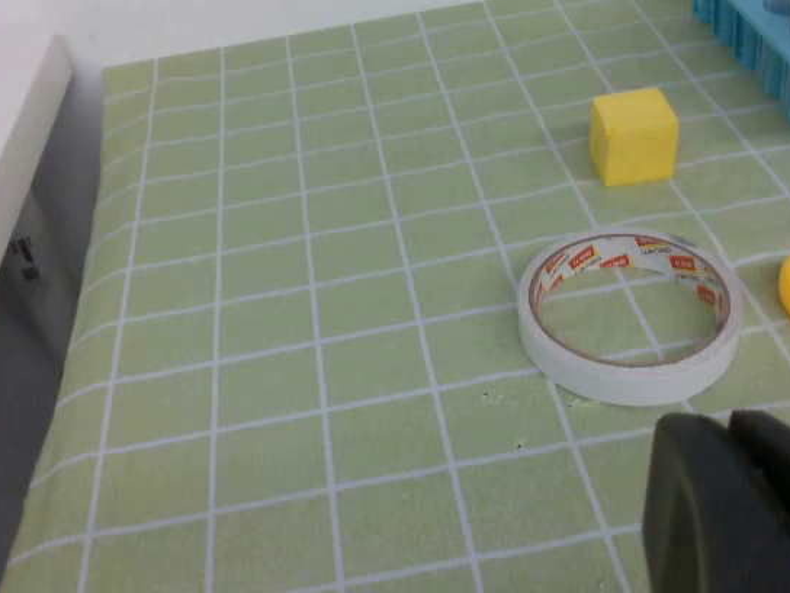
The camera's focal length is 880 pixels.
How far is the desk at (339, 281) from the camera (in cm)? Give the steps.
True span: about 36.1 cm
Edges: (84, 281), (773, 281)
Span in the image = 773 - 84 = 689 px
Depth = focal length * true span / span in the image = 880 * 36.1 / 689 = 46.1 cm
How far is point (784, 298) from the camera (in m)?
0.40
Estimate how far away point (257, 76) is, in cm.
65.4
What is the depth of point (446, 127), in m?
0.57
